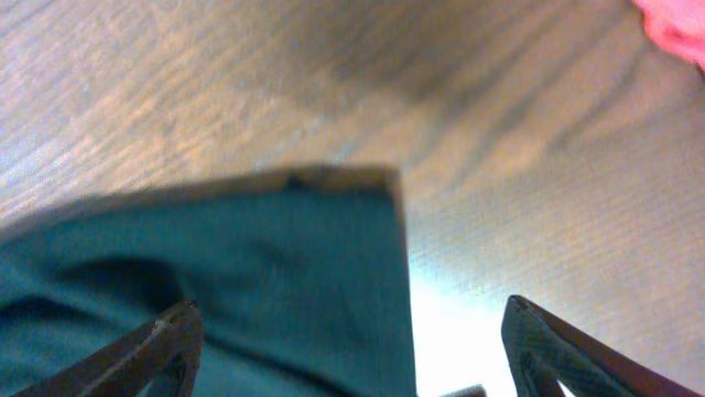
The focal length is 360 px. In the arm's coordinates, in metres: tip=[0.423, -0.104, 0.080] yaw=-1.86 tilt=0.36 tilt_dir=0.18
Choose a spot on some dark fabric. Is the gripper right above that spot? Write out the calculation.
Dark fabric: pixel (284, 260)
Where the gripper would land: (379, 244)
Offset right in the image: about -0.051 m
Offset up in the image: about -0.011 m
Image right, in the arm's axes = (cos(yaw), sin(yaw)) = (cos(-1.86), sin(-1.86)) = (-0.285, -0.958)
Image up, in the arm's axes = (-sin(yaw), cos(yaw)) = (0.958, -0.285)
Move = offset right * image right + offset up * image up = -0.051 * (-0.285, -0.958) + (-0.011) * (0.958, -0.285) = (0.004, 0.052) m
Goal = tip + move = (0.423, -0.104) + (0.004, 0.052) = (0.427, -0.052) m
Length of the move = sqrt(0.004^2 + 0.052^2) = 0.052 m
Lined up (within 0.02 m)? 0.052 >= 0.02, so no
